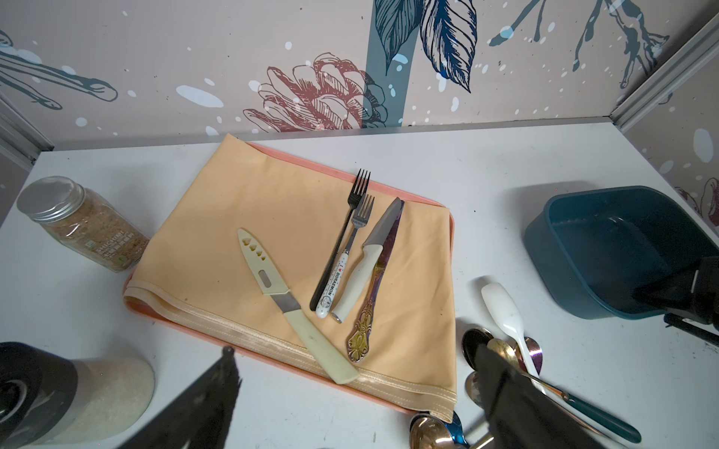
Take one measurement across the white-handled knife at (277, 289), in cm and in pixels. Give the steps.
Real size ≈ 21.6 cm
Opposite edges: (238, 238), (348, 382)
Apparent size = √((348 − 238)² + (382 − 238)²) = 181 px
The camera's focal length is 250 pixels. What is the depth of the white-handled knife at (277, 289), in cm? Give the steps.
Depth = focal length × real size ÷ apparent size = 250 × 21.6 ÷ 181 = 29.8 cm
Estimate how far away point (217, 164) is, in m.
0.381
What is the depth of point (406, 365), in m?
0.290
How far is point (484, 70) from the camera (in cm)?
48.8
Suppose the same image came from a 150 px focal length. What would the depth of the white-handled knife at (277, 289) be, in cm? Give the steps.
Depth = focal length × real size ÷ apparent size = 150 × 21.6 ÷ 181 = 17.9 cm
